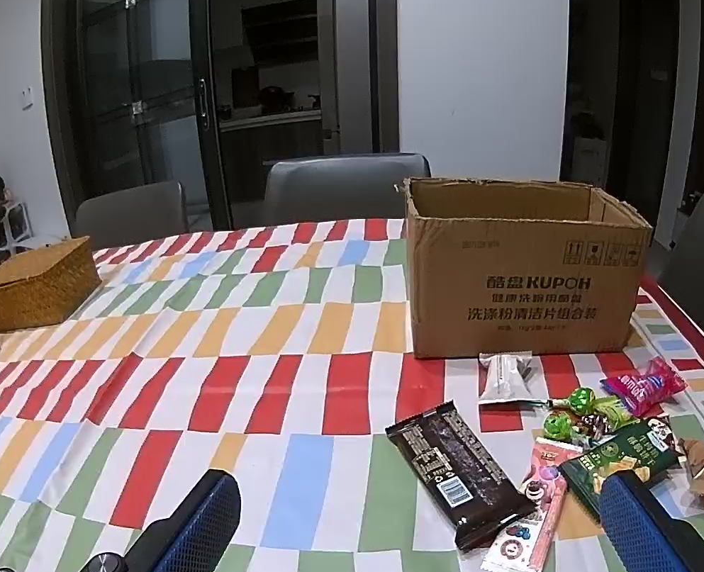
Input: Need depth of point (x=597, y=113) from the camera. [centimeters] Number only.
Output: 316.9
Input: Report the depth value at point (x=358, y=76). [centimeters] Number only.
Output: 153.1
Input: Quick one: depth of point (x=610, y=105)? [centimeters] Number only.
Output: 298.2
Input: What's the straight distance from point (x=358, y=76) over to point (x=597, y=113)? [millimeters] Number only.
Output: 2737
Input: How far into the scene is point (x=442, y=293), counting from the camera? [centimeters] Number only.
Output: 39.2
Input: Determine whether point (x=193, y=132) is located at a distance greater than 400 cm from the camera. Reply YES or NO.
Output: NO
